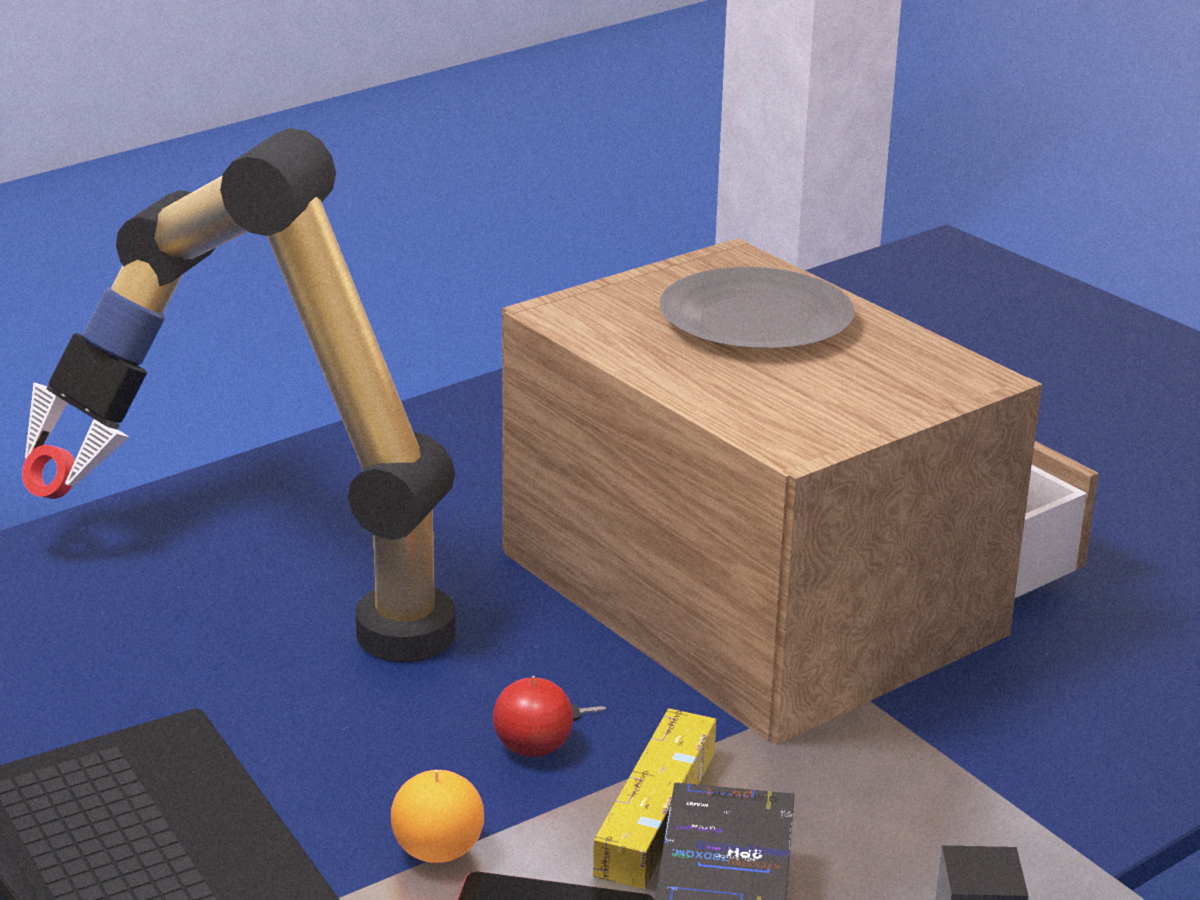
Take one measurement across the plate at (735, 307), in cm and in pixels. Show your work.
Real size ≈ 18.5 cm
Edges: (660, 307), (853, 307)
Size in pixels = 853 − 660 = 193 px
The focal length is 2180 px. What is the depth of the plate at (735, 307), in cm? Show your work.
Distance from the camera = focal length × real size / size in pixels = 2180 × 18.5 / 193 = 209.0 cm
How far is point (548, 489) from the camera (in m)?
2.13
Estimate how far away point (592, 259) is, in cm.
457.1
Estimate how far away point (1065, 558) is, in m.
2.17
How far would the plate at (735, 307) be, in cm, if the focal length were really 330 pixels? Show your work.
Distance from the camera = focal length × real size / size in pixels = 330 × 18.5 / 193 = 31.6 cm
